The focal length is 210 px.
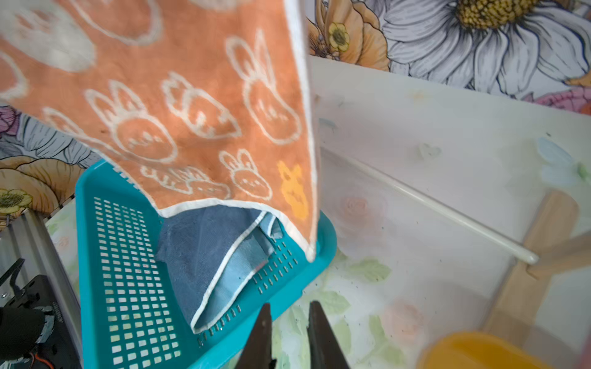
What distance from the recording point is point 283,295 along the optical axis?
0.189 metres

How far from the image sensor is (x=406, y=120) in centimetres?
39.7

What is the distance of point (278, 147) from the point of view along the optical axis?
14.2 cm

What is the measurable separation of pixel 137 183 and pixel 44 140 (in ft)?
1.540

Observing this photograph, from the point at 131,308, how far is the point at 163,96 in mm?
245

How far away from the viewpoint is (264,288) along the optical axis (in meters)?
0.292

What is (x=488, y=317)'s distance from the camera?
232 millimetres

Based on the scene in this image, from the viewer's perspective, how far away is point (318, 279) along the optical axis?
288 millimetres

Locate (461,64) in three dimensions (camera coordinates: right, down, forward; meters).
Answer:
(0.329, -0.231, 0.398)

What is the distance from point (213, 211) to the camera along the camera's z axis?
0.295m

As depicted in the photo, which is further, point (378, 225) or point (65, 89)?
point (378, 225)

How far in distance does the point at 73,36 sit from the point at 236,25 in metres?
0.088

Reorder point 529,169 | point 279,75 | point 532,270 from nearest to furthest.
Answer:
point 279,75, point 532,270, point 529,169

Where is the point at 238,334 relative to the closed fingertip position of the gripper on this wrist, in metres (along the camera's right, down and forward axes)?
(-0.045, 0.063, 0.084)

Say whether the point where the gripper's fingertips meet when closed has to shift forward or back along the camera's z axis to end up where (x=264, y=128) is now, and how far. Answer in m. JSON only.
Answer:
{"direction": "forward", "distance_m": 0.043}

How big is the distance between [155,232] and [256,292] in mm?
213

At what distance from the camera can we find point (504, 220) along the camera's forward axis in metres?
0.280

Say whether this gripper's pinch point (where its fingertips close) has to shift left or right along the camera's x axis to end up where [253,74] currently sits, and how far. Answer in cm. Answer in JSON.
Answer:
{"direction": "left", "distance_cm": 2.1}

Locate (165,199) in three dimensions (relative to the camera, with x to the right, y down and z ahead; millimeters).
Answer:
(-129, 6, 215)

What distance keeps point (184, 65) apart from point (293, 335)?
0.283 meters

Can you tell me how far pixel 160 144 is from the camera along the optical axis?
0.519 ft

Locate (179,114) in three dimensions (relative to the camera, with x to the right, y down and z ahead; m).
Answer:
(-0.077, -0.051, 0.144)

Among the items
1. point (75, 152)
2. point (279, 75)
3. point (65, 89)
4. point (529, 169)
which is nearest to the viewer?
point (279, 75)

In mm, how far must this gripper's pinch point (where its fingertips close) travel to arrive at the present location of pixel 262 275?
219

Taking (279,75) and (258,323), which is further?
(279,75)

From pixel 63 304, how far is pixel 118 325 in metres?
0.225

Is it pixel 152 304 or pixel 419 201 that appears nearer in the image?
pixel 152 304
